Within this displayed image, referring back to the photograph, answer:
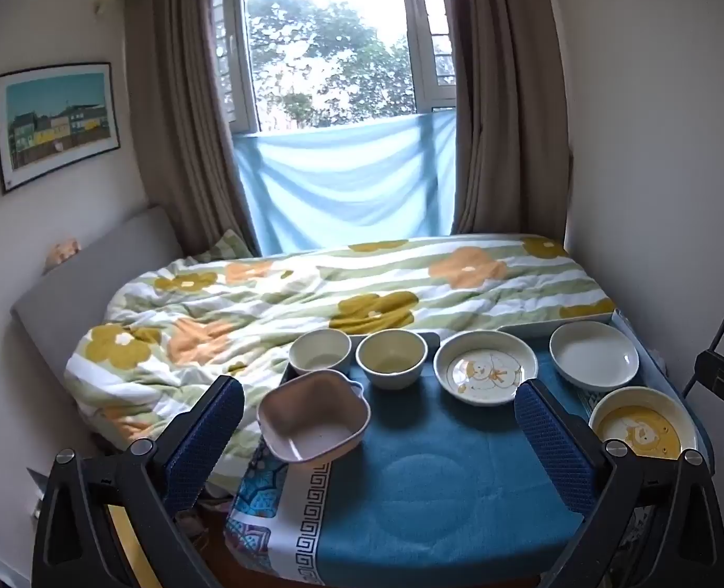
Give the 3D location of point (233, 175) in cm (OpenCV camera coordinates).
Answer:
(-66.6, -60.2, 147.4)

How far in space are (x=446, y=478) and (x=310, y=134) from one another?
1.542 m

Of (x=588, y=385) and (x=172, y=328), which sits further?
(x=172, y=328)

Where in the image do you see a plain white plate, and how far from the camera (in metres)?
(594, 354), 0.448 metres

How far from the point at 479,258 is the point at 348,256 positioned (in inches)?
20.56

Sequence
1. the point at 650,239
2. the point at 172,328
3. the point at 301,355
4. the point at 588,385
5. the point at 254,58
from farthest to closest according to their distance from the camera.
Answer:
the point at 254,58 → the point at 172,328 → the point at 650,239 → the point at 301,355 → the point at 588,385

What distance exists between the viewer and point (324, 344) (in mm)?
557

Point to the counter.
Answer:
(433, 532)

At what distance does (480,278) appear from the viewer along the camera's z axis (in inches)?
41.24

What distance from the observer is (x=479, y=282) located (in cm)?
103.7

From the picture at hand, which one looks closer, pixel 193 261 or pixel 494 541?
pixel 494 541

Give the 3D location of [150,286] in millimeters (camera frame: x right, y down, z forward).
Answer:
(-852, -27, 1089)

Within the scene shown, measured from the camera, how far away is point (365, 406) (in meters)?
0.405

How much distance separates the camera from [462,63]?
3.470 ft

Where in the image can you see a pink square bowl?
(313, 422)

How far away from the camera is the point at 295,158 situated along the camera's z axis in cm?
149.5

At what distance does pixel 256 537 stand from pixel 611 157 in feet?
4.520

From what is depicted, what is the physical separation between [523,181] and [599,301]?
757 millimetres

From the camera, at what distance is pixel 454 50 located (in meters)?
1.040

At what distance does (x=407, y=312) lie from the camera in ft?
3.083
